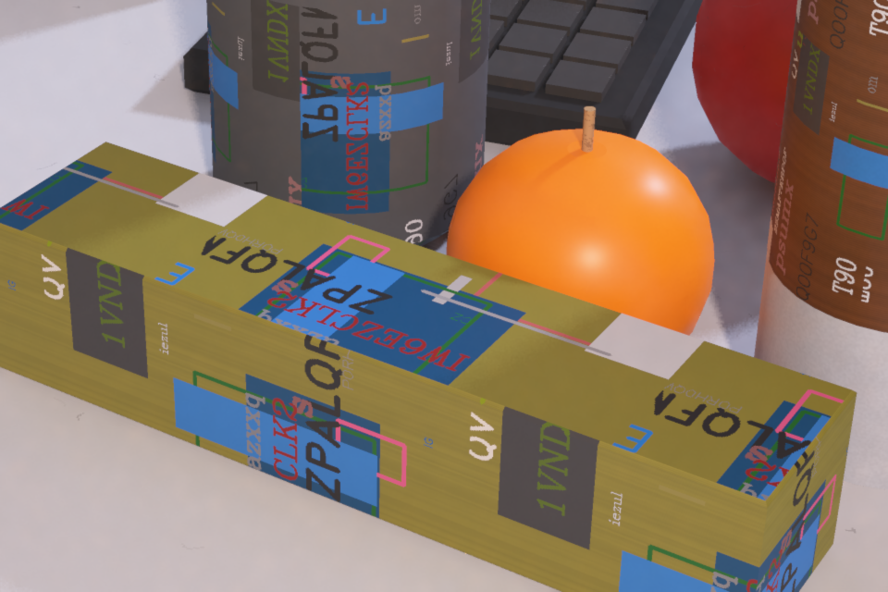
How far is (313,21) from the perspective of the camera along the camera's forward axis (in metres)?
0.50

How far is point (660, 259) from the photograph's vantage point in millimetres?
465

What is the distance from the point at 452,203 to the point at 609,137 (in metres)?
0.07

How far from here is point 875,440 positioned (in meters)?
0.46

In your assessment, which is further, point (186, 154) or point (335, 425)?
point (186, 154)

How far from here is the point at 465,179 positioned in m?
0.54

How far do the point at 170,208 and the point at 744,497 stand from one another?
0.15 m

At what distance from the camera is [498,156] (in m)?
0.49

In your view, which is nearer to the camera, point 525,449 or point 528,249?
point 525,449

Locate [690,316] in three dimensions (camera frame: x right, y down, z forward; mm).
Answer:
(55, 5, 477)

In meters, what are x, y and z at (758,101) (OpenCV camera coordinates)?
(0.080, -0.049, 0.542)

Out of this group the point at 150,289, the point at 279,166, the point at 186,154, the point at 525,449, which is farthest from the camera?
the point at 186,154

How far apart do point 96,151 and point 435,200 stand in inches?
3.40

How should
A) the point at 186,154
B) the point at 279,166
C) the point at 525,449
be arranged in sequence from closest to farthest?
the point at 525,449 → the point at 279,166 → the point at 186,154

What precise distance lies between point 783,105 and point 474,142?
0.08m

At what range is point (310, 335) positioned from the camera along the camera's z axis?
0.44 metres

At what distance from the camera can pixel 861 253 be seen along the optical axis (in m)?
0.44

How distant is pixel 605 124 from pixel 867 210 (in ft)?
0.51

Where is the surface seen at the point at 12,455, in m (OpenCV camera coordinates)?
(-0.095, 0.035, 0.469)

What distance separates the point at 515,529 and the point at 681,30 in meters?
0.25

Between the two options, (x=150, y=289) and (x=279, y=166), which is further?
(x=279, y=166)

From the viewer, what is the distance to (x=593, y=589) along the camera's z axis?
0.43 metres

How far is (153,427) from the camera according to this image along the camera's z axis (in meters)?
0.48
